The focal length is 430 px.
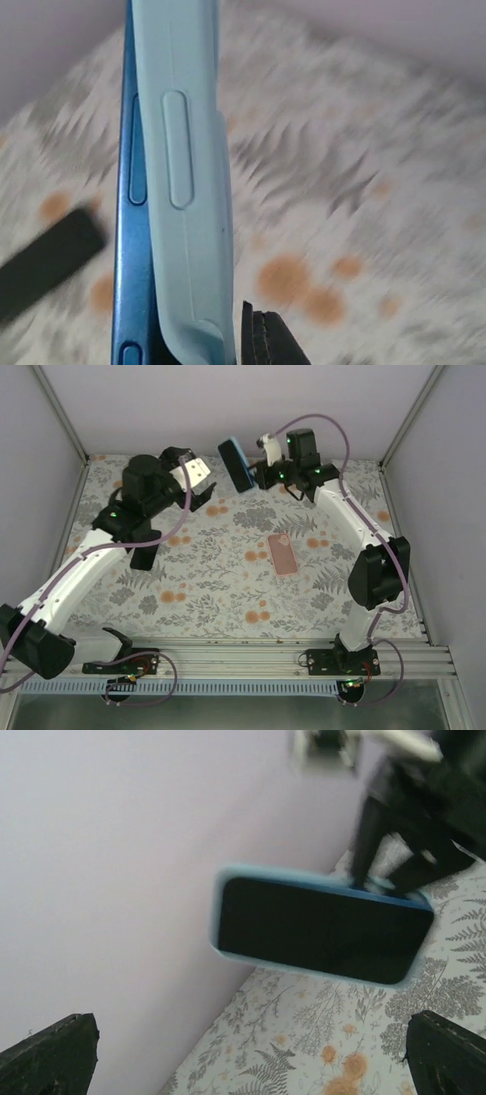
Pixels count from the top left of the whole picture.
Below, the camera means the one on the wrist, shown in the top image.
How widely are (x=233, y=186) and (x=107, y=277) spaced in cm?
15.7

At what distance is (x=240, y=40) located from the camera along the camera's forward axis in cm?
56.8

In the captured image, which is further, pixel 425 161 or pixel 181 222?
pixel 425 161

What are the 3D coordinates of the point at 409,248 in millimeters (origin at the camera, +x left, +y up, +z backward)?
(-138, -55, -363)

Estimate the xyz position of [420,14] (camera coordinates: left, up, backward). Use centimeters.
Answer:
(-17.1, 16.1, -42.2)

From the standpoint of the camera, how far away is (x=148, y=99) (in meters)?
0.065

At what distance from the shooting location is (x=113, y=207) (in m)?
0.476

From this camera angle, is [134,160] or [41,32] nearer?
[134,160]

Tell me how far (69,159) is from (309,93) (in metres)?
0.306

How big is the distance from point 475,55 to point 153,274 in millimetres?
433

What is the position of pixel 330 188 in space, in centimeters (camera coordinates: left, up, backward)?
(-8.2, -0.6, -41.4)

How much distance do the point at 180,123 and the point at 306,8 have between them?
529 millimetres

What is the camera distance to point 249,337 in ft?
0.261

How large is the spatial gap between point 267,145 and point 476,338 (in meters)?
0.253

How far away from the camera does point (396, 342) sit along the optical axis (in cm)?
32.8

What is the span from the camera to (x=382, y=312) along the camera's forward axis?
13.44 inches

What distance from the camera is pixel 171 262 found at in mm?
66

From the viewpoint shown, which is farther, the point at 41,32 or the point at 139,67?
the point at 41,32

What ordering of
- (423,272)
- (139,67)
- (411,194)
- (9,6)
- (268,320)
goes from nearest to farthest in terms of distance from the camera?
(139,67) < (268,320) < (423,272) < (411,194) < (9,6)

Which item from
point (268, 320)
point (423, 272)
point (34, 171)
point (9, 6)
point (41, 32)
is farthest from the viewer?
point (41, 32)

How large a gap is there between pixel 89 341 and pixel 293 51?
1.288ft

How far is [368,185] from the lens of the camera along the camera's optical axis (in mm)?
404

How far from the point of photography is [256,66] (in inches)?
20.96
